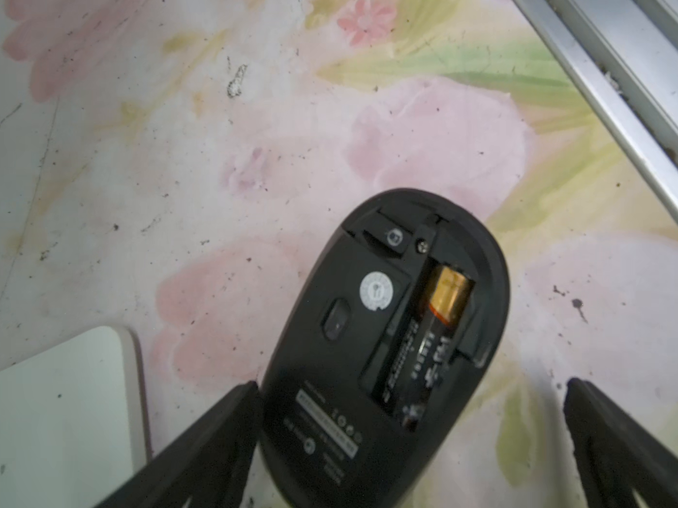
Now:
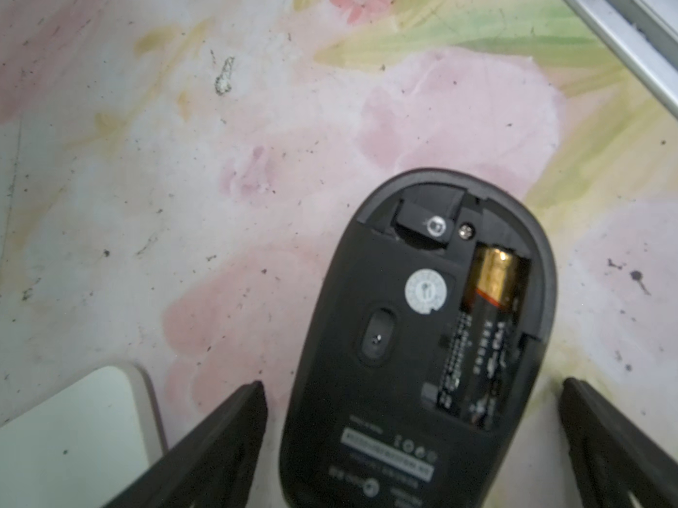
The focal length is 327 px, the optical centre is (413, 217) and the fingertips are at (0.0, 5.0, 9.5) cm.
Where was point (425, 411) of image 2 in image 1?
[359, 395]
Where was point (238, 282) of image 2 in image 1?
[225, 266]
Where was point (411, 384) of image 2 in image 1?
[352, 367]
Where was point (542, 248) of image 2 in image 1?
[494, 269]
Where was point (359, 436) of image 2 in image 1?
[308, 399]
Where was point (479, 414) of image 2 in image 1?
[411, 418]
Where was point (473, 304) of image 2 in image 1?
[422, 314]
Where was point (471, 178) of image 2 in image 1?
[442, 199]
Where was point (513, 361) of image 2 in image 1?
[442, 374]
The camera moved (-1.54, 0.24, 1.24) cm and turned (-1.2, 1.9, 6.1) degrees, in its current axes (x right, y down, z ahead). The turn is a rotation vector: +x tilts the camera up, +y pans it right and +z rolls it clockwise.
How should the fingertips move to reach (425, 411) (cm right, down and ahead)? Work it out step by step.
Match in image 1: (359, 395)
Lens distortion: small
Corrected for the turn = (359, 395) rotated by (1.2, -1.9, -6.1) degrees = (367, 392)
Disparity in x = 367 - 425 = -58 px
Pixels from centre = 367 - 413 = -46 px
Depth = (focal length * move right - pixels from centre * move ahead) / disparity = (327 * (-1.54) - (-46) * 1.24) / (-58) = (-503.58 - (-57.04)) / (-58) = -446.54 / (-58) = 7.7 cm
Right of the camera ~ 0.3 cm
Down from the camera ~ 4.3 cm
Offset = (right, down, depth) - fingertips = (0.3, 4.3, 7.7) - (0.0, 5.0, 9.5) = (0.3, -0.7, -1.8) cm
Between the fingers? maybe
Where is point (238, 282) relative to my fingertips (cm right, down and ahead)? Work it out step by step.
Match in image 1: (225, 266)
Lens distortion: small
Corrected for the turn = (225, 266) rotated by (1.2, -1.9, -6.1) degrees = (217, 280)
Disparity in x = 217 - 238 = -21 px
Pixels from centre = 217 - 413 = -196 px
Depth = (focal length * move right - pixels from centre * move ahead) / disparity = (327 * (-1.54) - (-196) * 1.24) / (-21) = (-503.58 - (-243.04)) / (-21) = -260.54 / (-21) = 12.4 cm
Right of the camera ~ -6.6 cm
Down from the camera ~ 2.3 cm
Offset = (right, down, depth) - fingertips = (-6.6, 2.3, 12.4) - (0.0, 5.0, 9.5) = (-6.6, -2.7, 2.9) cm
Between the fingers? no
